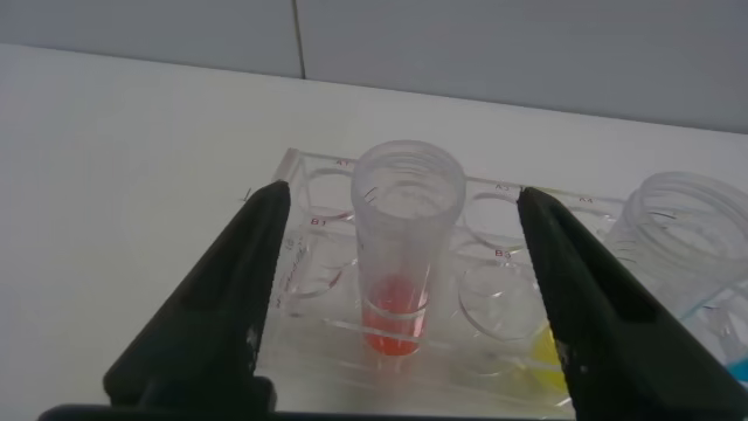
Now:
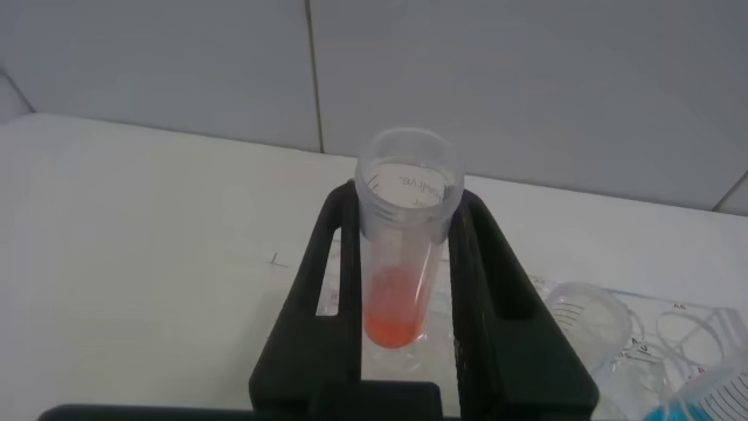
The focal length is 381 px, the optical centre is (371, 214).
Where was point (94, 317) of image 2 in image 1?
[18, 266]
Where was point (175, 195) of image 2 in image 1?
[128, 127]
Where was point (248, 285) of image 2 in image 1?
[212, 226]
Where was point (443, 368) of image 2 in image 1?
[453, 317]
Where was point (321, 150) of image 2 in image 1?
[303, 76]
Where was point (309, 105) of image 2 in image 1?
[285, 16]
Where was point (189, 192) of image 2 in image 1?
[145, 123]
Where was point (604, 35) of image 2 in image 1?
out of view
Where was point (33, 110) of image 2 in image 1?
out of view
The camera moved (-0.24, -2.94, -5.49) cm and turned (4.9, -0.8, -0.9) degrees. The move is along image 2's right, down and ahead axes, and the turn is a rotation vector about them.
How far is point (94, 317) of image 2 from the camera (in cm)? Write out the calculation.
Same point in image 1: (18, 266)
Lens distortion: small
Without the rotation = (18, 266) rotated by (-4.9, 0.8, 0.9) degrees = (22, 293)
Parallax in x = 22 - 94 = -72 px
Pixels from centre = 22 - 371 = -349 px
Depth = (focal length * move right - pixels from centre * move ahead) / parallax = (381 * (-0.24) - (-349) * (-5.49)) / (-72) = (-91.44 - 1916.01) / (-72) = -2007.45 / (-72) = 27.9 cm
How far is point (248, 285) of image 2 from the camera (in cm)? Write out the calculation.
Same point in image 1: (212, 226)
Lens distortion: small
Without the rotation = (212, 226) rotated by (-4.9, 0.8, 0.9) degrees = (217, 256)
Parallax in x = 217 - 248 = -31 px
Pixels from centre = 217 - 371 = -154 px
Depth = (focal length * move right - pixels from centre * move ahead) / parallax = (381 * (-0.24) - (-154) * (-5.49)) / (-31) = (-91.44 - 845.46) / (-31) = -936.9 / (-31) = 30.2 cm
